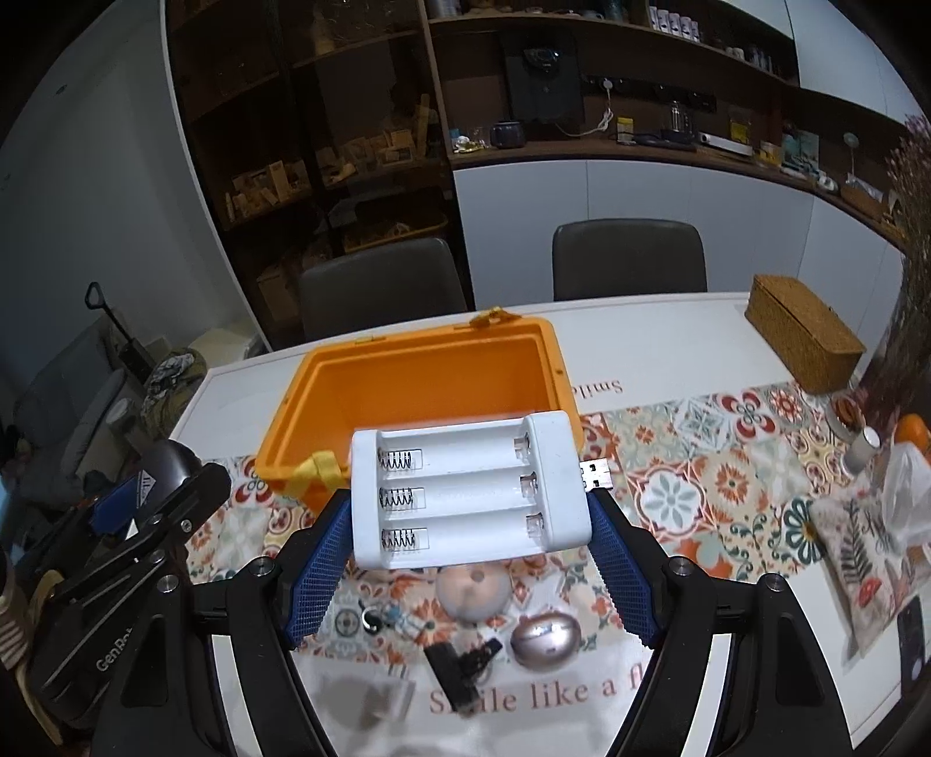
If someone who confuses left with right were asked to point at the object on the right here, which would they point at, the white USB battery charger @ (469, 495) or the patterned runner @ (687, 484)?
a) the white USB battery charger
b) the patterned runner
a
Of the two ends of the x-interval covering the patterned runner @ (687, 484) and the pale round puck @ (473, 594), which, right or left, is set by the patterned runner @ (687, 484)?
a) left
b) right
b
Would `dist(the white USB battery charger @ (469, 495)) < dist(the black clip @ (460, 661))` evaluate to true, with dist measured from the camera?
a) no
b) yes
b
